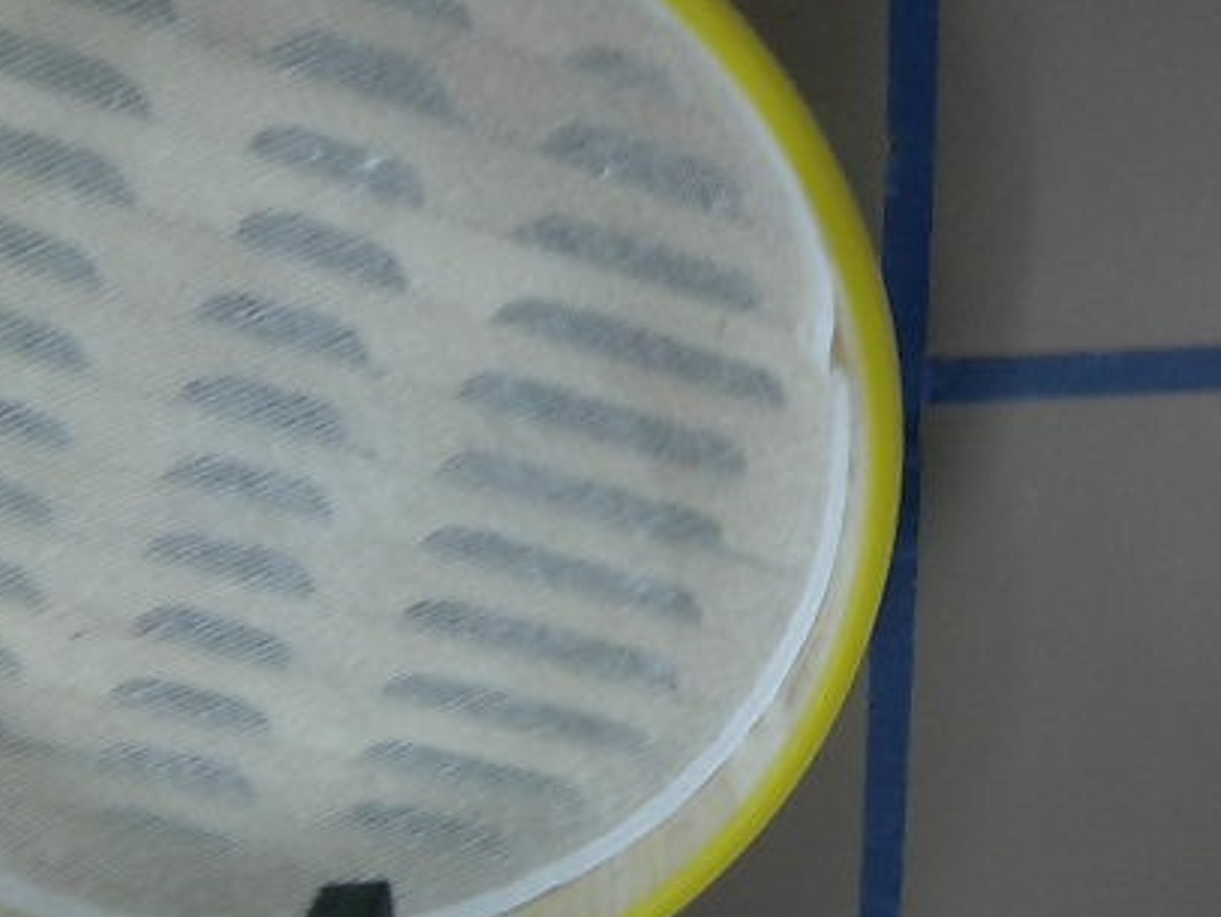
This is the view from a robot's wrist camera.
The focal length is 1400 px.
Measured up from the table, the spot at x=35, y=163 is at 0.000 m.
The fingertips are 0.114 m off the table.
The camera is 0.253 m above the table.
